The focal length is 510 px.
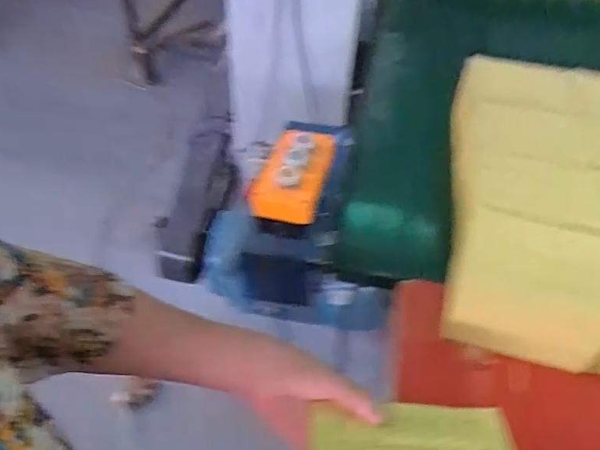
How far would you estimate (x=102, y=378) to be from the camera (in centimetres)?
131.6

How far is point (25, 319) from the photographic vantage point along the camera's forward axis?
0.377 metres

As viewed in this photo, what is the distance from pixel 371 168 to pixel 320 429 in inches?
33.48

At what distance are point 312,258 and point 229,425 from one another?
82.3 cm

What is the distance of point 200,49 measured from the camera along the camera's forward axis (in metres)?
2.216

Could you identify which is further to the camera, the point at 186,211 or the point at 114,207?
the point at 114,207

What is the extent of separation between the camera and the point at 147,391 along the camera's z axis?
4.493 ft

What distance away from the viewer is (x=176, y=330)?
17.56 inches

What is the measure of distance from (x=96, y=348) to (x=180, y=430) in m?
0.989

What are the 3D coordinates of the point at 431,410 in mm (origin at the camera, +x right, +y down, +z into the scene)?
(112, 158, 428)

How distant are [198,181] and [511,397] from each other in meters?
1.526

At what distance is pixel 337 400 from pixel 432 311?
0.226 meters

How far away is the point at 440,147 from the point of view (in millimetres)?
1184

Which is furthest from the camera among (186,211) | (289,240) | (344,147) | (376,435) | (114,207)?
(114,207)

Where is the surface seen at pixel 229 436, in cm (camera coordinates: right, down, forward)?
(-17.7, 53.4, 128.9)

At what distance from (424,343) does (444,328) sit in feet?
0.098

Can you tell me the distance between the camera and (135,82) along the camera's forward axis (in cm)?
221.0

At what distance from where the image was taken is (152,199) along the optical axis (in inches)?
80.97

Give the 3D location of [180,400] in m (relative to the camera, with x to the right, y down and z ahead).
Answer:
(-0.315, 0.466, 1.358)

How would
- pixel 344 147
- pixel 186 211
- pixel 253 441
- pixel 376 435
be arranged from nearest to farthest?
pixel 376 435 < pixel 344 147 < pixel 253 441 < pixel 186 211

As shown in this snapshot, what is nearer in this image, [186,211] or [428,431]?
[428,431]

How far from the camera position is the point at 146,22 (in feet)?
7.152

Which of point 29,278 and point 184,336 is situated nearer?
point 29,278
